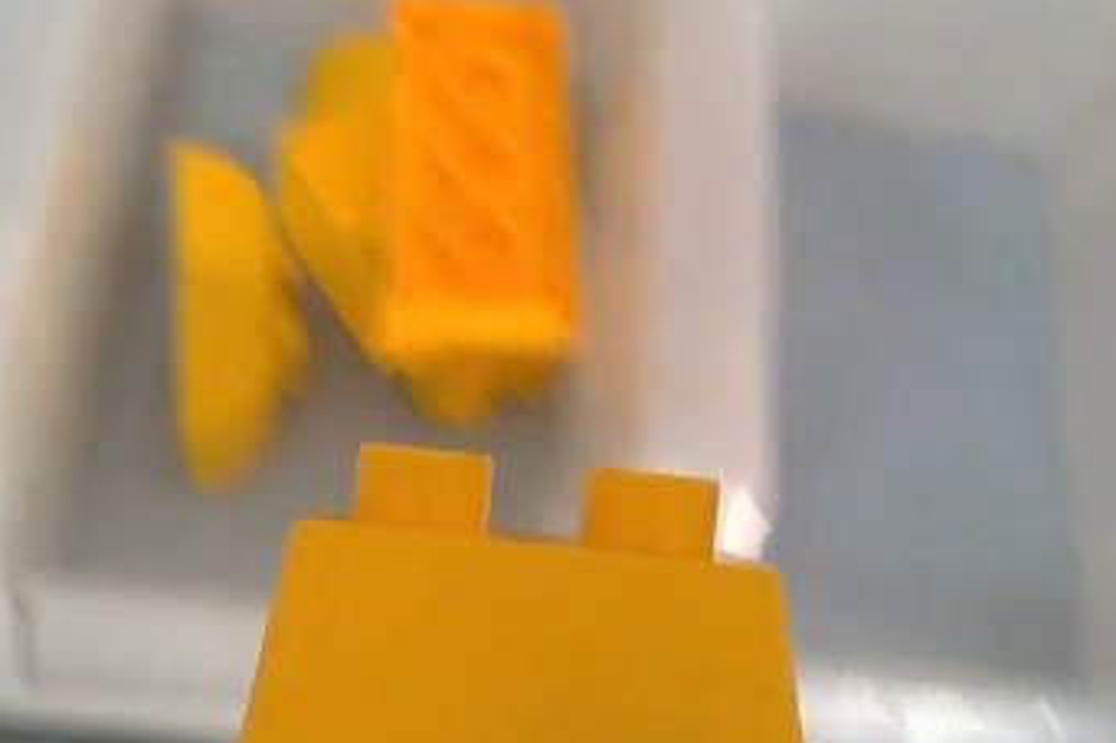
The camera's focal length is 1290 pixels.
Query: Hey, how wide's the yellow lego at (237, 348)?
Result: Roughly 24 mm.
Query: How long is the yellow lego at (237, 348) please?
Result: It measures roughly 63 mm.
